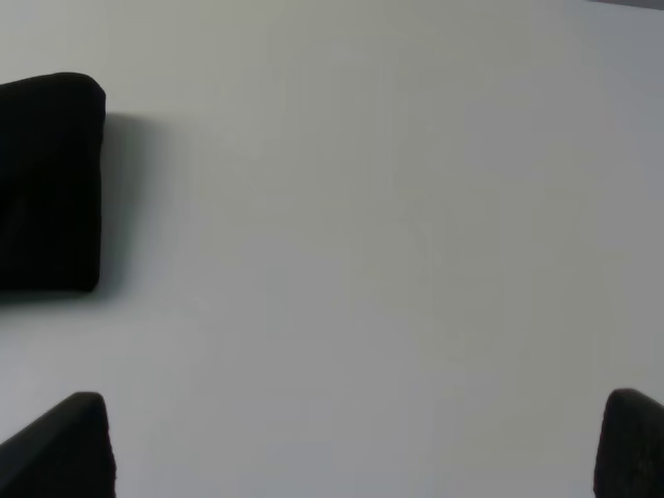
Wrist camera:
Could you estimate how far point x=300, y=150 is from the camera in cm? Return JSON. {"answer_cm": 46.7}
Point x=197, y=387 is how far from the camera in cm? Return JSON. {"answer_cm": 36.5}
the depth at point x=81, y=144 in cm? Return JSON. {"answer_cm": 40.2}
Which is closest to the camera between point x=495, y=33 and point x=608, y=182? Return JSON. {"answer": "point x=608, y=182"}
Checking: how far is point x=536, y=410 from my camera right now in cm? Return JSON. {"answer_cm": 37.1}
